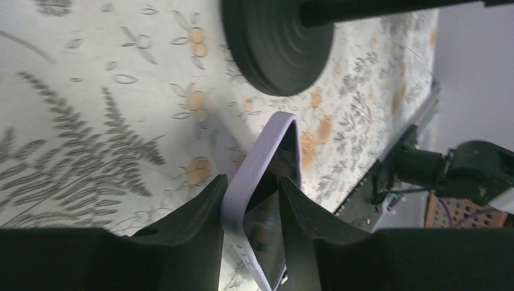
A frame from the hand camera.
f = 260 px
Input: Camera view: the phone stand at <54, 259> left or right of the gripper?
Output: left
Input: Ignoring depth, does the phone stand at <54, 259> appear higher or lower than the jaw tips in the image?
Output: lower
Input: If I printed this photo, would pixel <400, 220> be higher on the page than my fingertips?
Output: no
